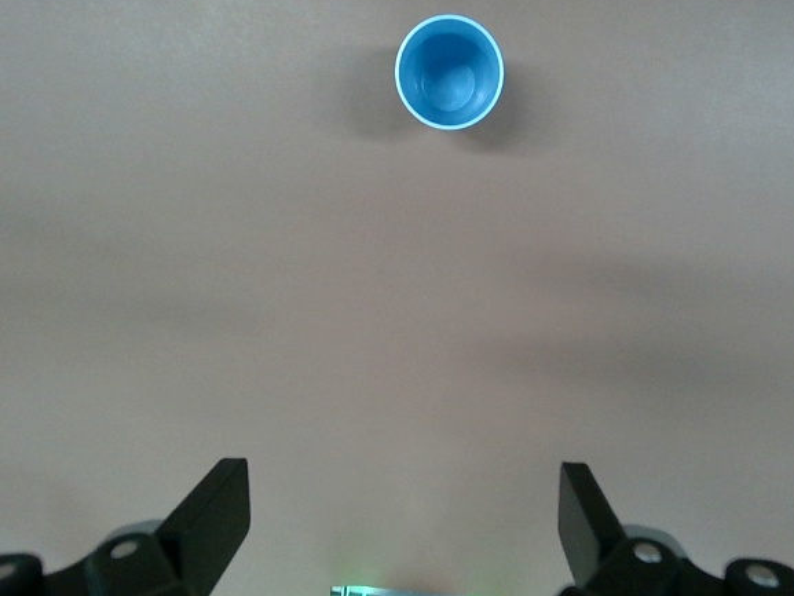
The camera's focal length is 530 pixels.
Operator: In this image, how far are the gripper's fingertips from the cup at (449, 72)?
Robot: Roughly 15.6 inches
